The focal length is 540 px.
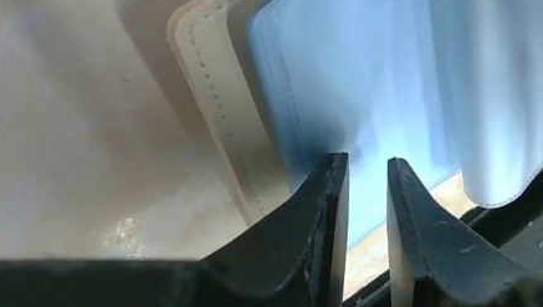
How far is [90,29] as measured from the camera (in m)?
0.109

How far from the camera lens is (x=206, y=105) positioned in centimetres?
12.5

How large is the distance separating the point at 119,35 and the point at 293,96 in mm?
42

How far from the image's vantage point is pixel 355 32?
132mm

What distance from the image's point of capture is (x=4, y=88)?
0.107 metres

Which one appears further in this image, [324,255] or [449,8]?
[449,8]

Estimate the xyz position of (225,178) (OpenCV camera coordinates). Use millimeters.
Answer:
(-11, 6, 142)

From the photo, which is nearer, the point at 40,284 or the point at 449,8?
the point at 40,284

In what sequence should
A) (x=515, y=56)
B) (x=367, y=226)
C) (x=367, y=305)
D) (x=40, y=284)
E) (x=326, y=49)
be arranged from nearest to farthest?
(x=40, y=284), (x=326, y=49), (x=515, y=56), (x=367, y=226), (x=367, y=305)

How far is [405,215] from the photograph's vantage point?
98 millimetres

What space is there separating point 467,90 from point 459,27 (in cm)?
2.1

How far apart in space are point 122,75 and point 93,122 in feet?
0.038

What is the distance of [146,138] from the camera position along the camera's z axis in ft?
0.413

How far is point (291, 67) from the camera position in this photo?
0.419 ft

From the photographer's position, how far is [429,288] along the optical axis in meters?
0.063

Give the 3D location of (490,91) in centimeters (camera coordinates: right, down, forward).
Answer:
(6.6, -1.9, 15.4)

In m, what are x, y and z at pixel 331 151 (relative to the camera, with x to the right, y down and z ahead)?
(0.017, -0.001, 0.147)

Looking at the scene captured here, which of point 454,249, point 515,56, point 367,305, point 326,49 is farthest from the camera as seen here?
point 367,305

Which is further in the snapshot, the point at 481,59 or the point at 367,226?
the point at 367,226

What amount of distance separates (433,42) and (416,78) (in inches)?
0.45

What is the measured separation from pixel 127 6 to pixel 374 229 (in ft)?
0.350

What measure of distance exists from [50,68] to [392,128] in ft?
0.294

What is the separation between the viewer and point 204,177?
5.45 inches
